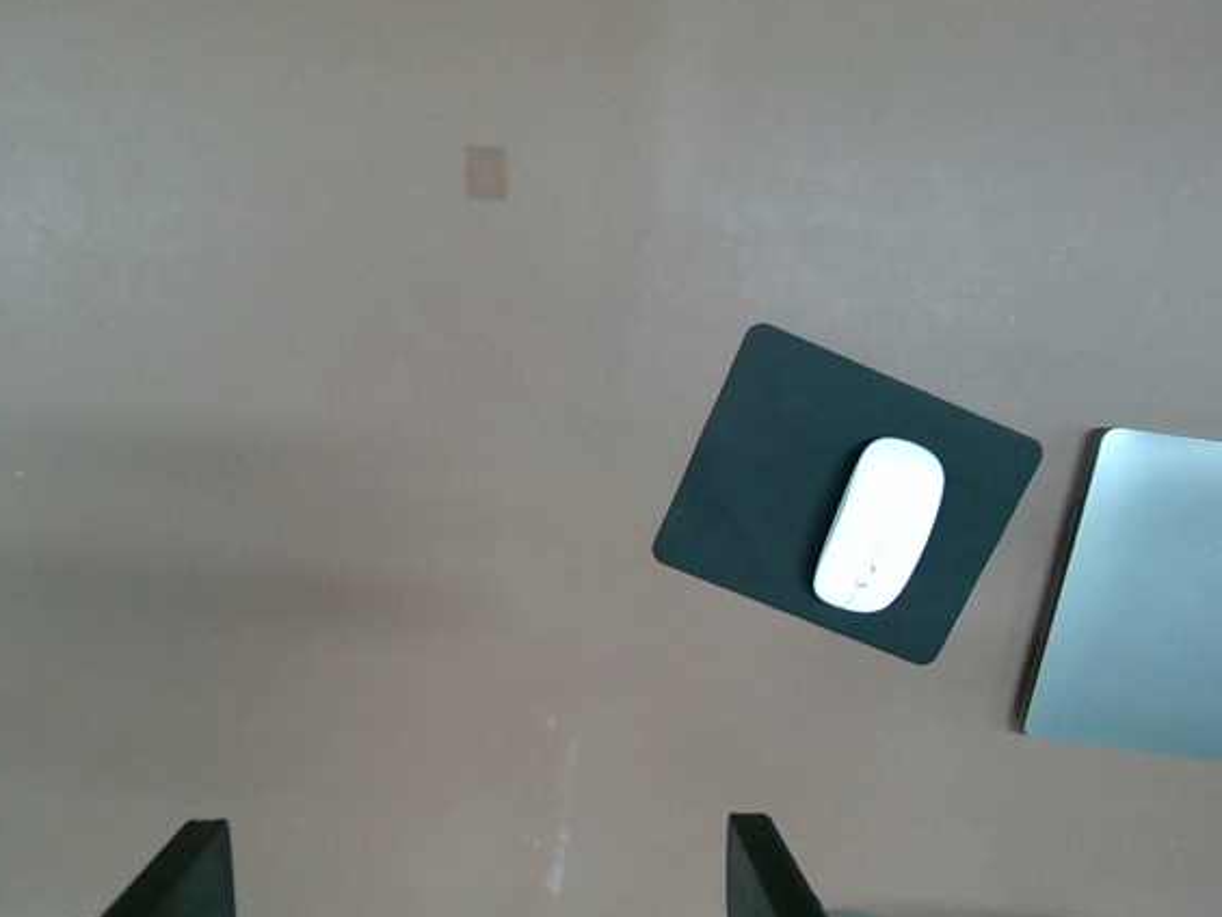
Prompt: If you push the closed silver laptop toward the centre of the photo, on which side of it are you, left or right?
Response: right

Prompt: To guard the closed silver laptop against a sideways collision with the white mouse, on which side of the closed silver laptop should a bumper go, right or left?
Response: left

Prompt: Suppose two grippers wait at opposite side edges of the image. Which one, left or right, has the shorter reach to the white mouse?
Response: right

